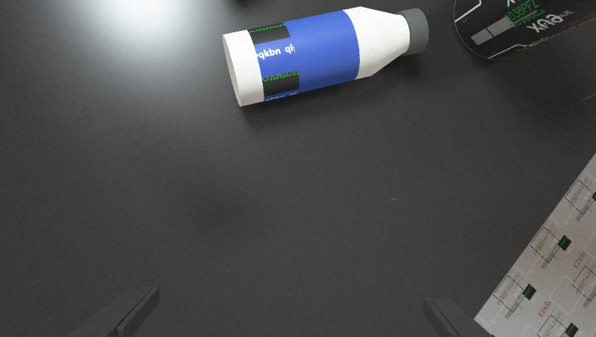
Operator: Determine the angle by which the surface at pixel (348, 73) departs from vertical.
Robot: about 27 degrees
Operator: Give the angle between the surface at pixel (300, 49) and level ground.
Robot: about 4 degrees
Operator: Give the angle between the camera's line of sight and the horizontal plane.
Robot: about 80 degrees
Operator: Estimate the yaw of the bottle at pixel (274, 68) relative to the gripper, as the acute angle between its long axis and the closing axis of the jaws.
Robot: about 18 degrees
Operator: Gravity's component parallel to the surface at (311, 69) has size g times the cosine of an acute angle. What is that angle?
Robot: about 53 degrees
